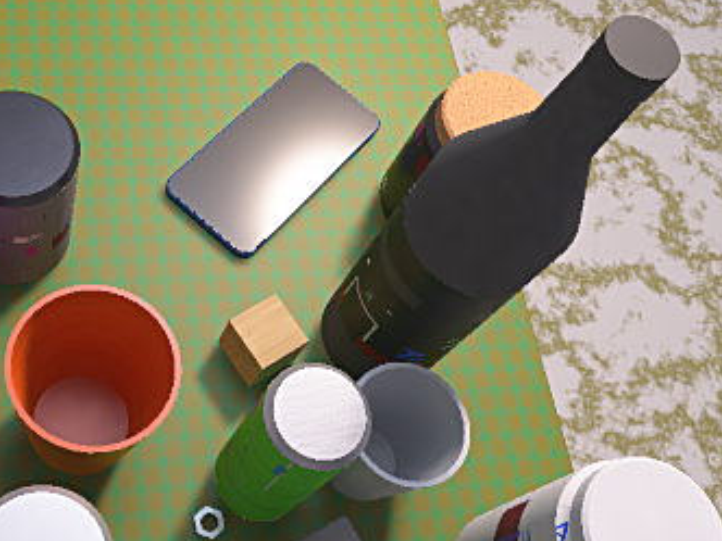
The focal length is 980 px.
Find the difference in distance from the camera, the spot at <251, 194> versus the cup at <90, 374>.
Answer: approx. 0.086 m
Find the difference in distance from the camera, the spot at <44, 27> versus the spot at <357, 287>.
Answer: approx. 0.097 m
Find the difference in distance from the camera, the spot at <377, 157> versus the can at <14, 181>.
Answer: approx. 0.216 m
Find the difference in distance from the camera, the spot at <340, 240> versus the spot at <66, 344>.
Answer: approx. 0.141 m
